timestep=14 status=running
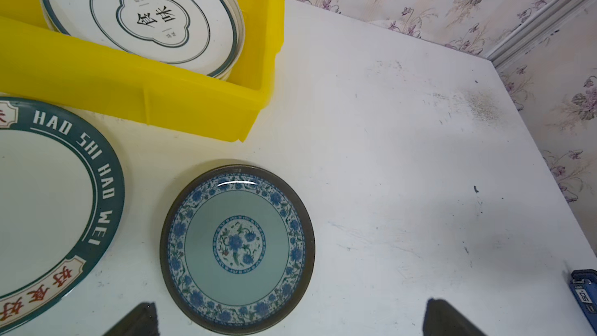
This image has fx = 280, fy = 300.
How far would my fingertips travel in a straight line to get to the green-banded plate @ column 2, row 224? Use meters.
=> 0.261
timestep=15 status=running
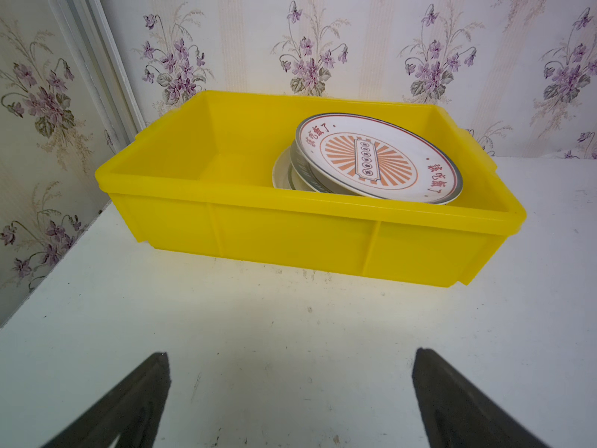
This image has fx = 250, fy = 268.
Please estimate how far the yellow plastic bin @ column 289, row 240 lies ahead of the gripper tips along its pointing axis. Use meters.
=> 0.142
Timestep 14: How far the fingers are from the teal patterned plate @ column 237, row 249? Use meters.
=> 0.194
